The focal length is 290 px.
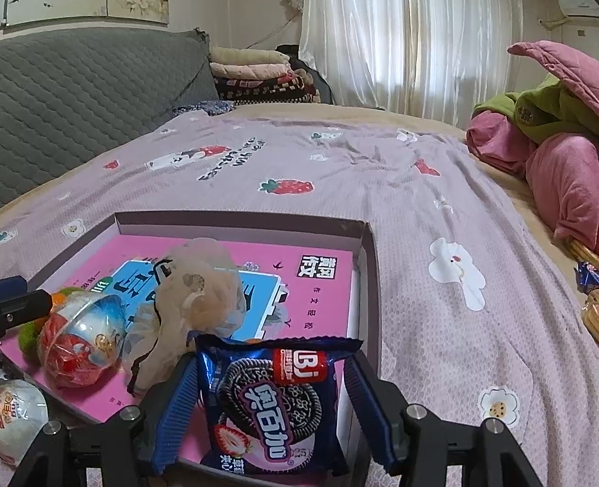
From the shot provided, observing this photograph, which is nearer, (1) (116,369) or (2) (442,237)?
(1) (116,369)

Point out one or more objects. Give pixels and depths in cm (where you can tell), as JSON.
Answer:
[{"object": "soft lilac strawberry-print bedspread", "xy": [439, 217], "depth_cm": 33.9}, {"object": "shallow cardboard tray", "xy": [364, 255]}, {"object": "crinkly blue cookie packet", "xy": [278, 403], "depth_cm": 9.3}]

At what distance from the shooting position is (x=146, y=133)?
1.034 meters

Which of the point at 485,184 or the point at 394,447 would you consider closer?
the point at 394,447

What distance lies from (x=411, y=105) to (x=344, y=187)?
2.429 meters

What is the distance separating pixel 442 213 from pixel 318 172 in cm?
21.1

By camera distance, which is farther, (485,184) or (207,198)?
(485,184)

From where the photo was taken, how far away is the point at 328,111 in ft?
3.936

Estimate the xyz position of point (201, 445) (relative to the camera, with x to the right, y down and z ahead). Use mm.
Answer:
(-47, 99, 108)

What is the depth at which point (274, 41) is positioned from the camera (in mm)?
2159

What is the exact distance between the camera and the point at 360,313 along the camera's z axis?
0.189m

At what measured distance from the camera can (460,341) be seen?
17.5cm

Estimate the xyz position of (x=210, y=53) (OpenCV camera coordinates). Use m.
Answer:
(-0.547, -1.301, 1.529)

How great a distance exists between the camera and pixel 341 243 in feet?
0.875

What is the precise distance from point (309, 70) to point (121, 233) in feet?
7.842

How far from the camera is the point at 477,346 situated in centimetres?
17.1

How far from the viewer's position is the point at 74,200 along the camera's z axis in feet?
1.333

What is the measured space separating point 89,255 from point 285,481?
0.308m
